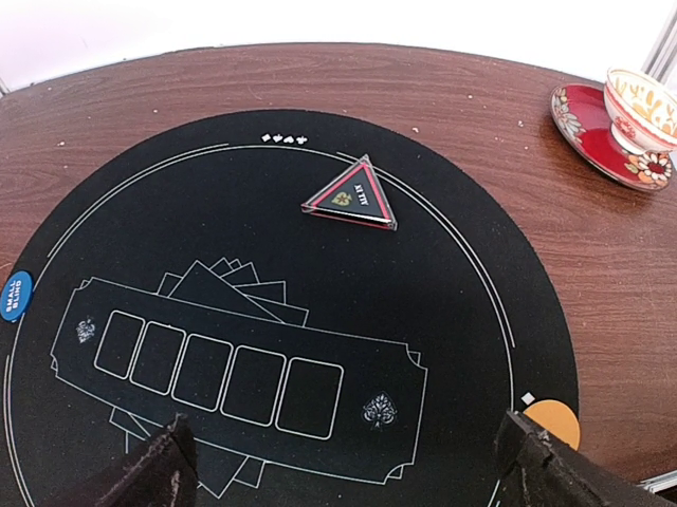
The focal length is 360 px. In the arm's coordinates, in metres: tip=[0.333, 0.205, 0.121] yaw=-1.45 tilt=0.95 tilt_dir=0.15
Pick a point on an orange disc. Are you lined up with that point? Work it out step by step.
Orange disc: at (551, 414)
Spot straight below the gripper: (356, 442)
Gap right in the picture: about 0.122 m
Gap up in the picture: about 0.004 m
Picture right, in the arm's axes = (cos(yaw), sin(yaw)) = (cos(-1.45), sin(-1.45)) = (0.121, -0.993)
Picture up, in the arm's axes = (-sin(yaw), cos(yaw)) = (0.993, 0.121)
Move = gap right * picture right + gap up * picture up = 0.122 * (0.121, -0.993) + 0.004 * (0.993, 0.121) = (0.019, -0.121) m
New position = tip + move = (0.333, 0.205) + (0.019, -0.121) = (0.352, 0.084) m
Length of the move = sqrt(0.019^2 + (-0.121)^2) = 0.122 m
Lined up (within 0.02 m)? 0.122 >= 0.02, so no
